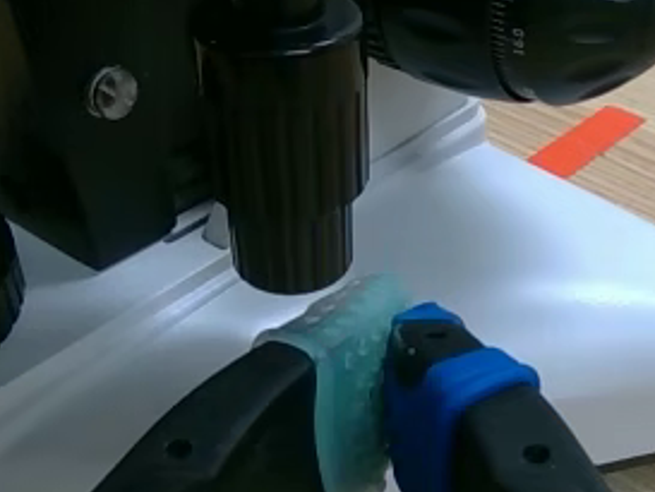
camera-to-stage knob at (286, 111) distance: 144 millimeters
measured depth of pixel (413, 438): 110 millimeters
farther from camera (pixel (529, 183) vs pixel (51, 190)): Pixel (529, 183)
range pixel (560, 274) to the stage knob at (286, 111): 104 millimeters
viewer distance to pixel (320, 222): 160 millimeters
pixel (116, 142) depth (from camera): 183 millimeters
